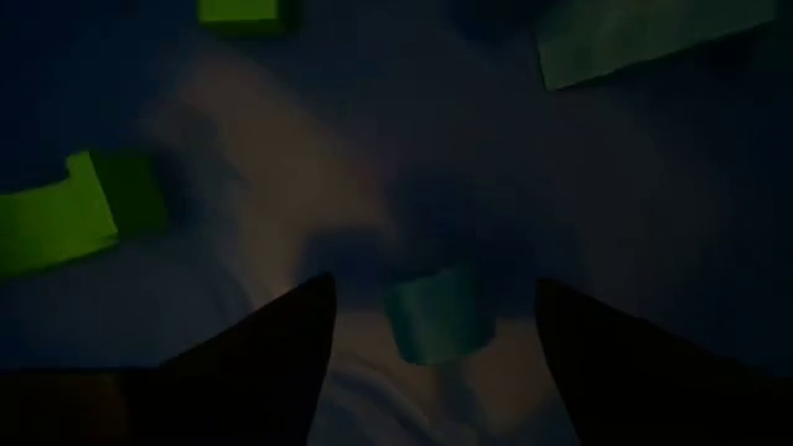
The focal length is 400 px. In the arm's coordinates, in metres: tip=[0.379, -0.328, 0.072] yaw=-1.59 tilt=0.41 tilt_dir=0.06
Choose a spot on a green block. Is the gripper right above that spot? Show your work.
Green block: at (67, 218)
Where the gripper would land: (430, 280)
Gap right in the image ~ -0.128 m
Gap up in the image ~ 0.022 m
Image right, in the arm's axes = (cos(yaw), sin(yaw)) = (cos(-1.59), sin(-1.59)) = (-0.019, -1.000)
Image up, in the arm's axes = (-sin(yaw), cos(yaw)) = (1.000, -0.019)
Move = gap right * image right + gap up * image up = -0.128 * (-0.019, -1.000) + 0.022 * (1.000, -0.019) = (0.024, 0.128) m
Goal = tip + move = (0.379, -0.328) + (0.024, 0.128) = (0.403, -0.200) m
Distance to move = sqrt(0.024**2 + 0.128**2) = 0.130 m
Lined up (within 0.02 m)? 0.130 >= 0.02, so no
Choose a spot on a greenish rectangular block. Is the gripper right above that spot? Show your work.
Greenish rectangular block: at (243, 20)
Where the gripper would land: (430, 280)
Gap right in the image ~ -0.065 m
Gap up in the image ~ 0.089 m
Image right, in the arm's axes = (cos(yaw), sin(yaw)) = (cos(-1.59), sin(-1.59)) = (-0.019, -1.000)
Image up, in the arm's axes = (-sin(yaw), cos(yaw)) = (1.000, -0.019)
Move = gap right * image right + gap up * image up = -0.065 * (-0.019, -1.000) + 0.089 * (1.000, -0.019) = (0.090, 0.063) m
Goal = tip + move = (0.379, -0.328) + (0.090, 0.063) = (0.469, -0.265) m
Distance to move = sqrt(0.090**2 + 0.063**2) = 0.110 m
Lined up (within 0.02 m)? 0.110 >= 0.02, so no
